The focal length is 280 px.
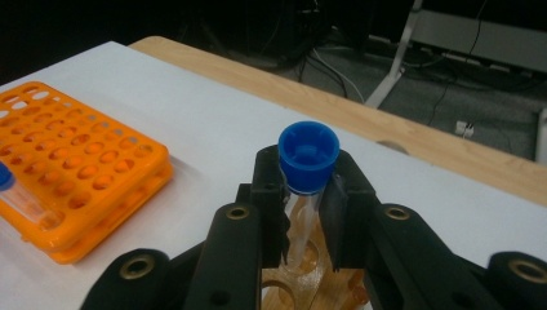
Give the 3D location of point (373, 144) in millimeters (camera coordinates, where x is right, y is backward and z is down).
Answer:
(125, -350, -13)

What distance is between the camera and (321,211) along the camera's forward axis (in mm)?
92

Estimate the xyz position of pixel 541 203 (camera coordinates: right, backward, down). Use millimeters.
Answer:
(297, -309, 54)

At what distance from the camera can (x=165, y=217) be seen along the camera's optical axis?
0.273 metres

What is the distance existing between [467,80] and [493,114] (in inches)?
12.27

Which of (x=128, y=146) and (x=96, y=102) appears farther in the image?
(x=96, y=102)

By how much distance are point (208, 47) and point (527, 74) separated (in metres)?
1.844

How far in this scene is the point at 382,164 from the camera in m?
0.326

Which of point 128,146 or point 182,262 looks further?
point 128,146

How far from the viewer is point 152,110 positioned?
1.291 feet

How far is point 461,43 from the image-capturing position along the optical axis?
1.342 metres

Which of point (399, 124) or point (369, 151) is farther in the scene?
point (399, 124)

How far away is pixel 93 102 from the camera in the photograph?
0.404 metres

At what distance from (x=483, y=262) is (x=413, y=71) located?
5.587 ft

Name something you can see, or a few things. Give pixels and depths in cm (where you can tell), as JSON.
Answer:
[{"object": "blue cap", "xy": [308, 155], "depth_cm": 8.8}, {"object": "wooden rack", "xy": [303, 284]}]

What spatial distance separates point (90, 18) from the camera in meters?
1.055

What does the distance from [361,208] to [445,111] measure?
1.624m

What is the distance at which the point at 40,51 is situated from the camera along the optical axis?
0.928 meters
